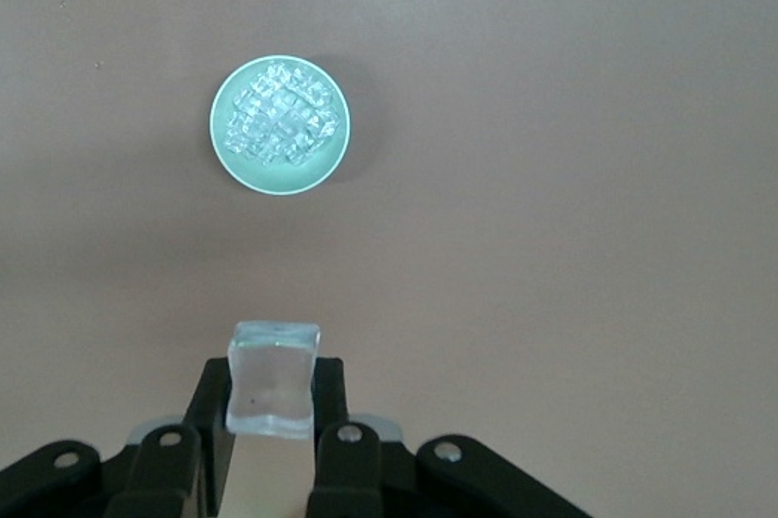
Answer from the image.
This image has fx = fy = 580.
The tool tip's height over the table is forty-five centimetres.
